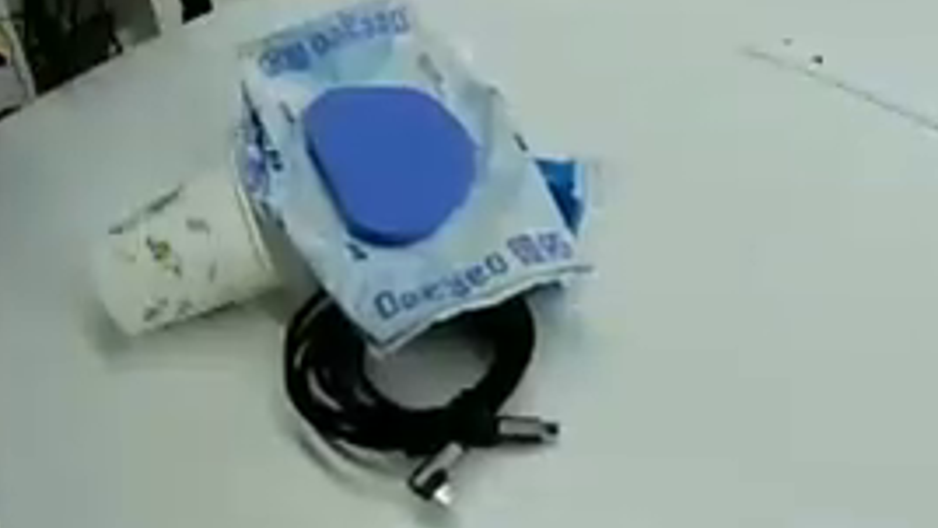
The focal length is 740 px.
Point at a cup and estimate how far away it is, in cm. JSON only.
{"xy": [187, 257], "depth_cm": 31.8}
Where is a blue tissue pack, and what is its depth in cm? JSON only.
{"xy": [390, 166], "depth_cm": 35.1}
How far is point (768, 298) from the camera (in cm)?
32.8
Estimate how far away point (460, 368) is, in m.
0.317
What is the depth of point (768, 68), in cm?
49.8
